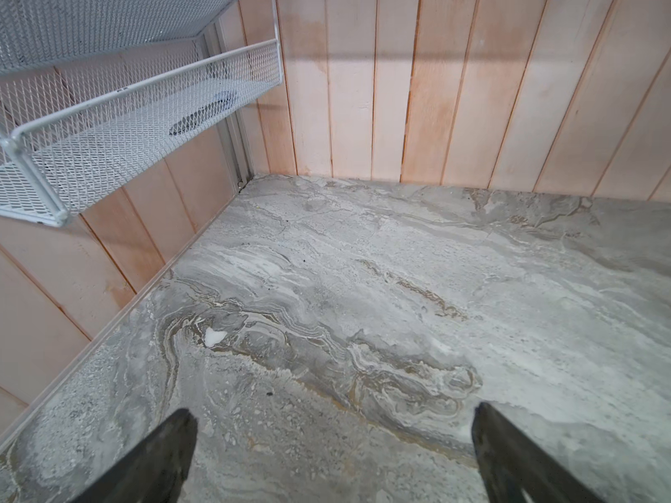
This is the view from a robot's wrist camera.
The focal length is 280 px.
### Relative to the camera, is the point at (21, 338) farther off than the point at (263, 133)? Return JSON.
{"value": false}

### From where this photo was taken, how far away is the point at (68, 261)? In inches, please. Return JSON.
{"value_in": 11.1}

### Less than 20 inches from the camera: is that where the point at (426, 373) is? Return JSON.
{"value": true}

### Find how much deeper the point at (586, 240) is than the point at (377, 430) in this image. In inches, please. Return JSON.
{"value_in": 5.3}

